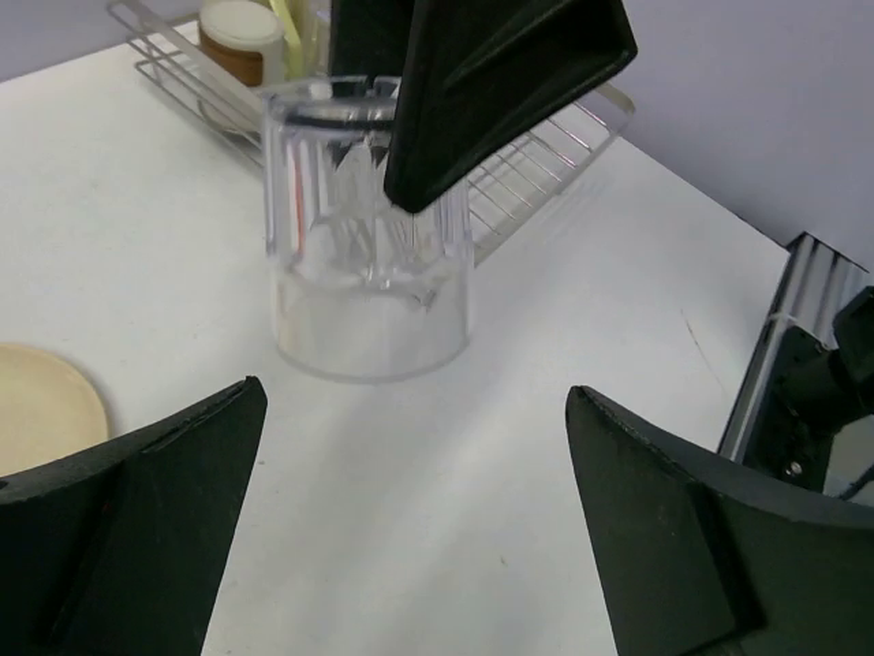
Question: Which side of the frame should the cream plate near [52, 416] be slid toward to align with the gripper?
Answer: right

Question: Could you work out how the cream plate near [52, 416] must move to reach the mug near [241, 33], in terms of the camera's left/right, up/down and forward/back? Answer in mm. No need to be exact.
Answer: right by 92, up by 291, forward by 81

